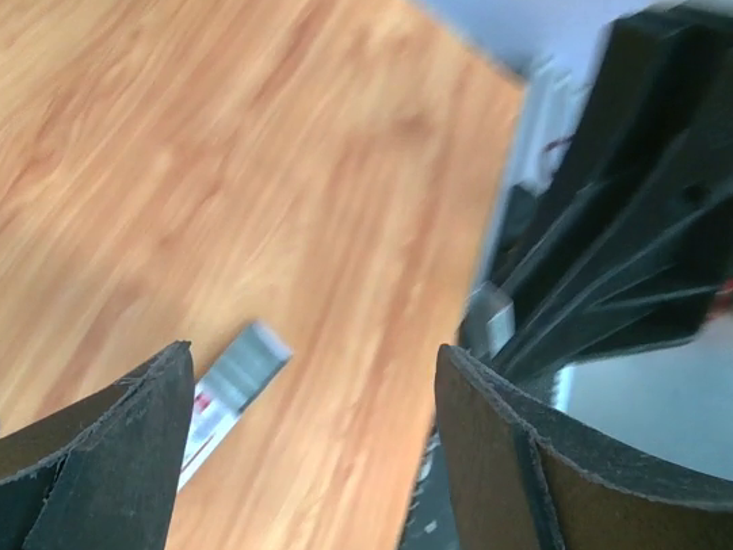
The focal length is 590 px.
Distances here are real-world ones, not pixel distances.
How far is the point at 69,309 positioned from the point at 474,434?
339 mm

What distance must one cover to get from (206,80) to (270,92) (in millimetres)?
58

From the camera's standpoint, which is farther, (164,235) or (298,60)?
(298,60)

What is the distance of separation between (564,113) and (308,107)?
14.40 inches

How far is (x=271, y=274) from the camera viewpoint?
46.1 centimetres

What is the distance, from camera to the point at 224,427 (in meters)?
0.39

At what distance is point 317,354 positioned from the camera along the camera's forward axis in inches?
18.05

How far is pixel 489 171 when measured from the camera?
63.7cm

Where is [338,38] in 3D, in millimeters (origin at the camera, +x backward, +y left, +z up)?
(-586, 29, 235)

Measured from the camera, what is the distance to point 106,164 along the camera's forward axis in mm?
419

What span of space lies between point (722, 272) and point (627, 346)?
3.8 centimetres

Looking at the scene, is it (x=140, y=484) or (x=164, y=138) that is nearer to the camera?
(x=140, y=484)

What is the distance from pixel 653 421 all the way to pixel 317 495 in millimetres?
394

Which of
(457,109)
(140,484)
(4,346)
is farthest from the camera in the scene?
(457,109)

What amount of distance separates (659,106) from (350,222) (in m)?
0.34

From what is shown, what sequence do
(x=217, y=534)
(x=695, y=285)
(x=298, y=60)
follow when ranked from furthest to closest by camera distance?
(x=298, y=60)
(x=217, y=534)
(x=695, y=285)

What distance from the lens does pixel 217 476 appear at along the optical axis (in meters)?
0.39

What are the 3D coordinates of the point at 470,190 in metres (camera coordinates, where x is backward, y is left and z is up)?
(-0.612, -0.105, 0.086)

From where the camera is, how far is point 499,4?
0.71 m

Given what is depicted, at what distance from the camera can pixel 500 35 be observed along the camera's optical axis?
29.47 inches

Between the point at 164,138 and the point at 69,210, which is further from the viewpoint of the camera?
the point at 164,138

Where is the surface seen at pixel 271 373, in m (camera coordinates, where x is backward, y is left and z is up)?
(-0.426, 0.070, -0.072)

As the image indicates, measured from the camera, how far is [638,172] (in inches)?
8.12
